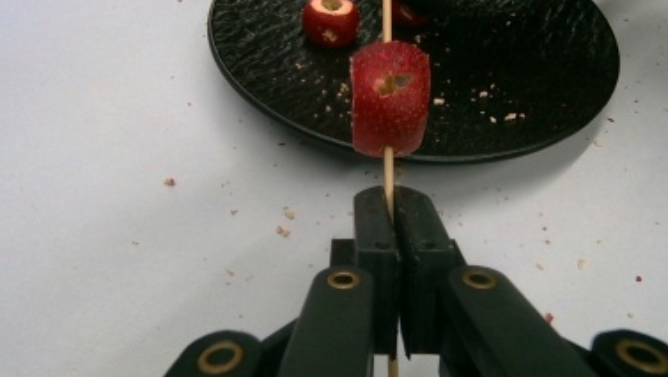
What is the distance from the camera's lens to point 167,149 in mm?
176

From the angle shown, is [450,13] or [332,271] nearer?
[332,271]

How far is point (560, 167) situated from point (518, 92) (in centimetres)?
4.0

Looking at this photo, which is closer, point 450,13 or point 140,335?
point 140,335

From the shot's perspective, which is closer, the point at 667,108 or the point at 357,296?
the point at 357,296

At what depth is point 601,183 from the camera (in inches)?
6.55

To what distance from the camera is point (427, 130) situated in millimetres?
162

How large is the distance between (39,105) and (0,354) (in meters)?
0.12

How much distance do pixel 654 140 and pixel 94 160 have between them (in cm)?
26.3

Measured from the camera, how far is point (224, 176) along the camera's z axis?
16.8 centimetres

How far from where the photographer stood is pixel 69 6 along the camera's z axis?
242 mm

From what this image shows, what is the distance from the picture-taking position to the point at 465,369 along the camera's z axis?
0.07 meters

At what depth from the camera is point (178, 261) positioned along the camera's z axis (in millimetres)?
145

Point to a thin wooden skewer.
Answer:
(388, 176)

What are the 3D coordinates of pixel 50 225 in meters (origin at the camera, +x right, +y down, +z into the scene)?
(-0.111, 0.015, 0.154)

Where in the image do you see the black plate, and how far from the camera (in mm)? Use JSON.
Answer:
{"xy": [543, 82], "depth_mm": 184}

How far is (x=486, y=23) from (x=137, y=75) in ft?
0.64

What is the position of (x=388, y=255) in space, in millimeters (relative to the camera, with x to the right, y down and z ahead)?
(11, 13, 76)

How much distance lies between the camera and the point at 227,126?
0.18 m
